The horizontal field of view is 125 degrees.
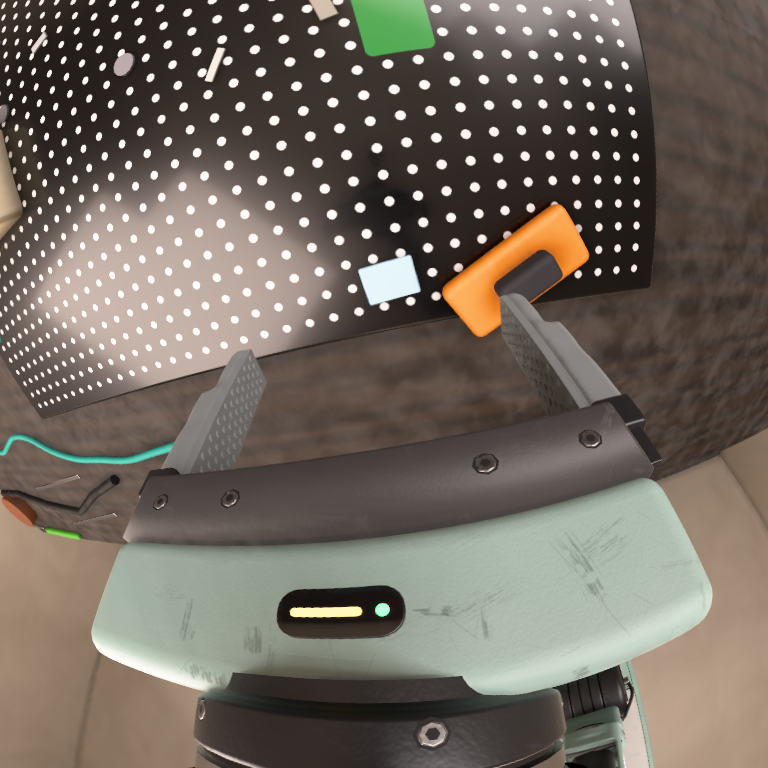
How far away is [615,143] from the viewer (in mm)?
204

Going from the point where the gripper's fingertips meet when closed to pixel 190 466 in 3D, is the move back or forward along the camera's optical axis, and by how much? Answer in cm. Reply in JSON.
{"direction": "back", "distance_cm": 5.6}

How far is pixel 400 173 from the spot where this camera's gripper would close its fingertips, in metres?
0.163

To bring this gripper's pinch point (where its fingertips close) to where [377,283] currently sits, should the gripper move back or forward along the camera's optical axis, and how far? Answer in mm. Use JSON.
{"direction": "forward", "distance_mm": 132}

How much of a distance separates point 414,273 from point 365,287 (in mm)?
42

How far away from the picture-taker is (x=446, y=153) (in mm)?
223

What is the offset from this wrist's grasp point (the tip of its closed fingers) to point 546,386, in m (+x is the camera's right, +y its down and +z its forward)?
(0.055, 0.020, -0.048)

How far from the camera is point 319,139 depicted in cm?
21.5

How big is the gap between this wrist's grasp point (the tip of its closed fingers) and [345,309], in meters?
0.159

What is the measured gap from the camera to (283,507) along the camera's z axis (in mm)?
61

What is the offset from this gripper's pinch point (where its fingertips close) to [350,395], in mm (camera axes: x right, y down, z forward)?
(-32, 31, 221)

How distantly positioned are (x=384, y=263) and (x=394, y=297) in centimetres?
3.1

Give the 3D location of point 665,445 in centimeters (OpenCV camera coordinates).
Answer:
(47.3, 10.3, 45.3)

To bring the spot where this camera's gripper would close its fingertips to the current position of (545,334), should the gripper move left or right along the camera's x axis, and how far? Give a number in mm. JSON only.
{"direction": "right", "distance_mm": 57}

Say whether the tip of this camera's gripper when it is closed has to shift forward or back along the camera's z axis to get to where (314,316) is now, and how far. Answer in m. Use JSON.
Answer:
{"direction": "forward", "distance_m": 0.152}

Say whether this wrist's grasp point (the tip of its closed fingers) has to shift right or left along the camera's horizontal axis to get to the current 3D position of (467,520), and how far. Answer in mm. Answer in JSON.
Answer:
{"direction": "right", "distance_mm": 17}

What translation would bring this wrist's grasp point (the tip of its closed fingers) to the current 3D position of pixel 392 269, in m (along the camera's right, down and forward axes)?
(0.011, -0.074, 0.125)

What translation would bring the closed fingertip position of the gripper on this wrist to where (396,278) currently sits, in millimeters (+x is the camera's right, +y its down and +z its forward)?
(14, -68, 130)

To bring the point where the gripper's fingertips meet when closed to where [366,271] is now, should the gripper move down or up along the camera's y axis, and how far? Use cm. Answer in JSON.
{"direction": "up", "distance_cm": 7.3}

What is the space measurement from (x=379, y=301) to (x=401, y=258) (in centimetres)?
4.2
